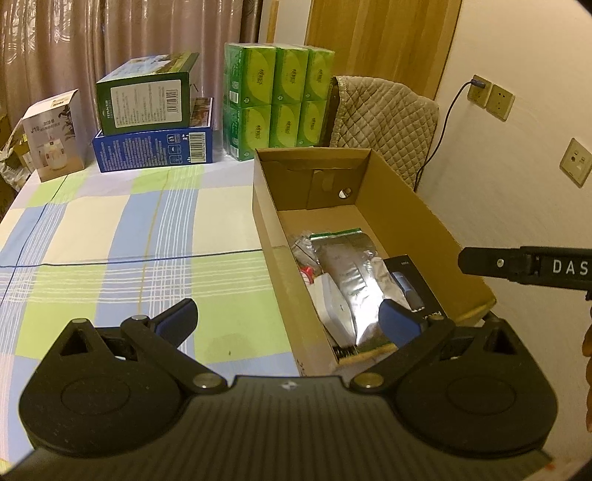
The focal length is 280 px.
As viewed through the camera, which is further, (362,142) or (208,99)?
(362,142)

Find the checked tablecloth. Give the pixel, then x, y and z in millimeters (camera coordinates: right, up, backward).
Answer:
[111, 229], at (-316, 9, -420)

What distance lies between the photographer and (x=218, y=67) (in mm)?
1263

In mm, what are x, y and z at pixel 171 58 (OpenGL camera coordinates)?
(-293, 442, -542)

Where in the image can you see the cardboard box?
(270,237)

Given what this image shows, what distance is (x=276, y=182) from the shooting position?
461 millimetres

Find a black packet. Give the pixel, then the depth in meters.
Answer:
(411, 281), 0.362 meters

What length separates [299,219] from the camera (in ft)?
1.637

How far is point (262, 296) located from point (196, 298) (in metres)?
0.091

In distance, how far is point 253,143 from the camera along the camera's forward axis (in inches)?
24.00

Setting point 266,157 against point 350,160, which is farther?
point 350,160

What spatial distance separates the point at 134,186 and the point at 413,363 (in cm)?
58.7

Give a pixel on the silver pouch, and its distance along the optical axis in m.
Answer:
(348,274), 0.343 m

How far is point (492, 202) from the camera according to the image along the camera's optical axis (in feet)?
2.144

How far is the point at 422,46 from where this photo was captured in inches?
25.57

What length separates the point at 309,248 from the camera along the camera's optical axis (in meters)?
0.401

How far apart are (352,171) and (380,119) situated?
398mm

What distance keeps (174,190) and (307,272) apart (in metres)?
0.326

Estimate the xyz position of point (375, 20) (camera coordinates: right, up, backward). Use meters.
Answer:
(0.245, 0.606, -0.577)

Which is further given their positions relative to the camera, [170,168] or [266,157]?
[170,168]

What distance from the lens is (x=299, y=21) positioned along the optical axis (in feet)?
2.049
